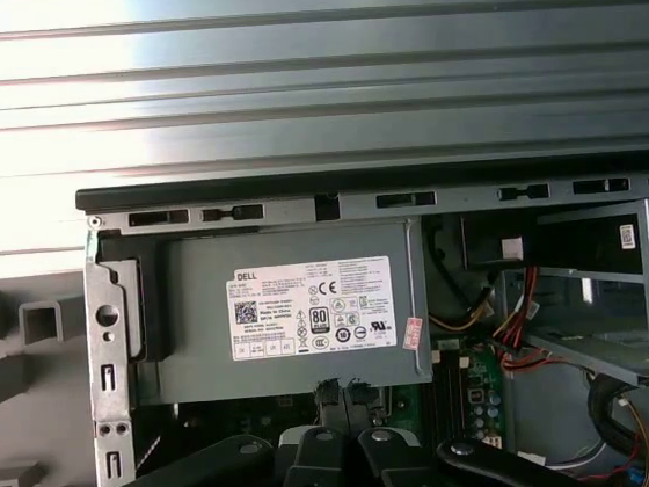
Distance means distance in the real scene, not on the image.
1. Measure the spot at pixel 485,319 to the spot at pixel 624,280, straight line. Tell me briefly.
It's about 128 mm.
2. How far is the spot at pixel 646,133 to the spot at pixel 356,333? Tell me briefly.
Roughly 335 mm in a straight line.
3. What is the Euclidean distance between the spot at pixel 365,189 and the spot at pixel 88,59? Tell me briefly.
Estimated: 292 mm.
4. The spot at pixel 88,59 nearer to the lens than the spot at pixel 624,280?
No
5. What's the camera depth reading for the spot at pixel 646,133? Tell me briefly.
Estimated at 388 mm.
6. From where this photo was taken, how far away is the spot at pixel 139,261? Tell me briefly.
The spot at pixel 139,261 sits about 199 mm away.
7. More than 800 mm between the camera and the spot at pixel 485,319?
No
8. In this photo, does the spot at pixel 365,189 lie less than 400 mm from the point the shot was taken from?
Yes
